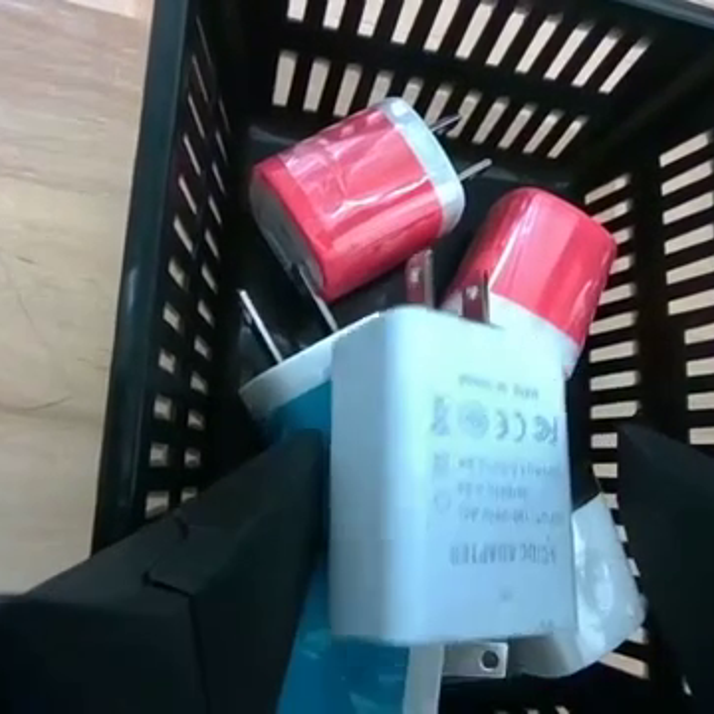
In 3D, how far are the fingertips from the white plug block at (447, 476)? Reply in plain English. From the fingertips, the distance to the white plug block at (447, 476) comes to 0.012m.
